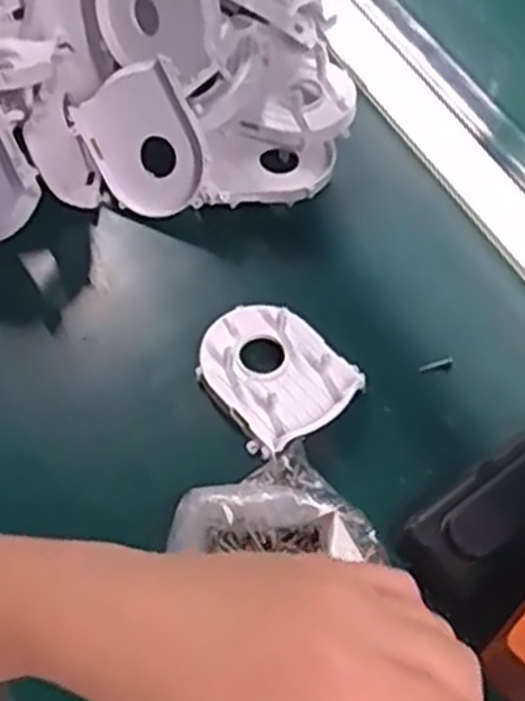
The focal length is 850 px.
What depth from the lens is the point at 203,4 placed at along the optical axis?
459 mm

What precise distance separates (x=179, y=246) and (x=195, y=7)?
4.96 inches

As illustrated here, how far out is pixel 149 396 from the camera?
0.445 m

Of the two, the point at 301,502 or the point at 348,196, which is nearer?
the point at 301,502

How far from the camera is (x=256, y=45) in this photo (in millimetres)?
514

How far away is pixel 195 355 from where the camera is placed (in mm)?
449

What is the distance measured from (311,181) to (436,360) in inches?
4.91

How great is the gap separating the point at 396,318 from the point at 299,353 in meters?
0.068

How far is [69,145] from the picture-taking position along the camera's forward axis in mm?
485

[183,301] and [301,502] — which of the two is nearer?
[301,502]

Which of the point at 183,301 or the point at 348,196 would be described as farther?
the point at 348,196

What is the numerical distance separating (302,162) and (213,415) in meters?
0.164

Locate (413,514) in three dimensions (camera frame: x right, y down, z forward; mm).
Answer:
(71, 78, 396)

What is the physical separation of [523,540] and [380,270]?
0.182 metres

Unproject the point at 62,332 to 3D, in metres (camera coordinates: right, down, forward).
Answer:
(-0.110, -0.010, 0.466)

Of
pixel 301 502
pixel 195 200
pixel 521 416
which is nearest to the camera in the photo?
pixel 301 502

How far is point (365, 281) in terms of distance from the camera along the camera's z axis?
1.599 ft

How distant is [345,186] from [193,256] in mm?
109

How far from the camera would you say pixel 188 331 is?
0.458 metres

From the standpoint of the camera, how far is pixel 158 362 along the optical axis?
0.453 meters

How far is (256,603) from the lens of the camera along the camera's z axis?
24.6 centimetres

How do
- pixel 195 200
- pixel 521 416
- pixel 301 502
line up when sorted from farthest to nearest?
1. pixel 195 200
2. pixel 521 416
3. pixel 301 502

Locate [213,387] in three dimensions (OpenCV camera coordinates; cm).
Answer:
(-2.5, 1.9, 43.1)
